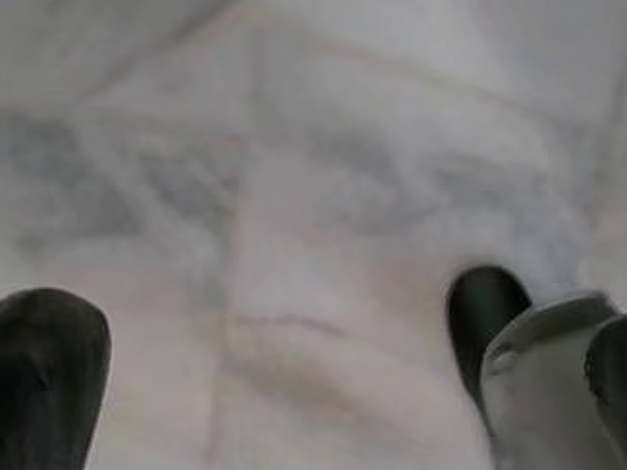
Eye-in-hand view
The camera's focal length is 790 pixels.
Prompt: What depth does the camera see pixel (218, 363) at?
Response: about 65.4 cm

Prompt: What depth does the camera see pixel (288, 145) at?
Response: about 64.4 cm

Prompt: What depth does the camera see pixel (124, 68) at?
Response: about 65.7 cm

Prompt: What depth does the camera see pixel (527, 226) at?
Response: about 62.5 cm

